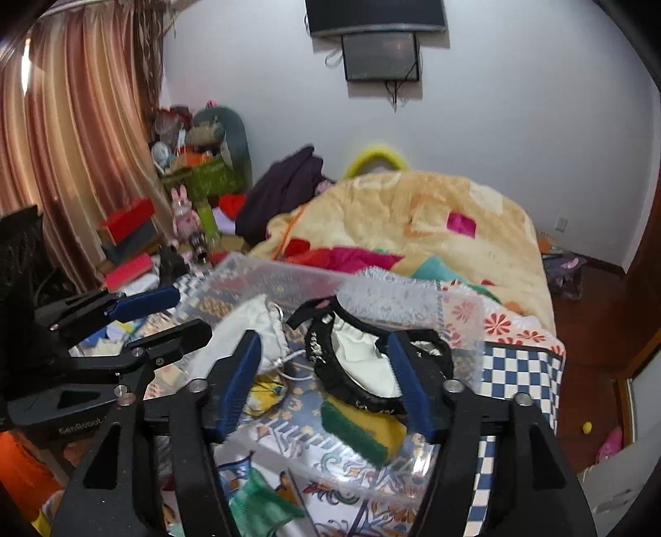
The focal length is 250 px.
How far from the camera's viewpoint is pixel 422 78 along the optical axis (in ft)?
3.220

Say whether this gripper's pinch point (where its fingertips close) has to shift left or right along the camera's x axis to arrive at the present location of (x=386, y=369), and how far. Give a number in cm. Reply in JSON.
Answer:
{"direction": "right", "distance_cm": 4.6}

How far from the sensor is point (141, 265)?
0.789 meters

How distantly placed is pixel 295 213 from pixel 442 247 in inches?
18.19

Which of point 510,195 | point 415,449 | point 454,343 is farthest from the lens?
point 510,195

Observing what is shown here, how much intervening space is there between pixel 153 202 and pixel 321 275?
179.5 cm

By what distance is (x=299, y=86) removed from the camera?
1236 mm

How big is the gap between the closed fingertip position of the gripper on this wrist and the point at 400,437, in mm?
94

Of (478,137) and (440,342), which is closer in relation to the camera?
(440,342)

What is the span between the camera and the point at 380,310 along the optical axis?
0.246m

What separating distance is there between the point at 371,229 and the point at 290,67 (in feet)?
4.168

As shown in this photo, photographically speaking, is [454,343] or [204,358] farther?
[454,343]

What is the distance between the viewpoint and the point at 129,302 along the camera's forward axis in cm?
14.4

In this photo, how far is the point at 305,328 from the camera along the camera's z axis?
278 mm

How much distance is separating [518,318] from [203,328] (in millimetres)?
353

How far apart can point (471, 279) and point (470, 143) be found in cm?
109.9

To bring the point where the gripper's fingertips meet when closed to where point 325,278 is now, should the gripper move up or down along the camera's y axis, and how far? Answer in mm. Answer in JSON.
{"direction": "up", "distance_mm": 33}

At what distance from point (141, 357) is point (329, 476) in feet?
0.537

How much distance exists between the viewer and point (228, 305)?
0.274 meters

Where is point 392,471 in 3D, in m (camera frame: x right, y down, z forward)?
(0.055, 0.155, 0.152)

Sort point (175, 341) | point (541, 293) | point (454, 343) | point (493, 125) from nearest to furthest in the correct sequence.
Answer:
point (175, 341) < point (454, 343) < point (541, 293) < point (493, 125)

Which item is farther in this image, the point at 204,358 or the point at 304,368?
the point at 304,368

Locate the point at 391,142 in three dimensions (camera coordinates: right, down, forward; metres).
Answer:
(0.392, -0.757, 1.294)

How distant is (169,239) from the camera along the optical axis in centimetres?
113.2

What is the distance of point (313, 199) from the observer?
32.71 inches

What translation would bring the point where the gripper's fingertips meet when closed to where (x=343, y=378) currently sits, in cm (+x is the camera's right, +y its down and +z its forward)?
(1.4, 3.6, 3.7)

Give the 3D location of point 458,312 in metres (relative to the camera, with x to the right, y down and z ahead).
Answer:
(0.120, 0.034, 0.202)
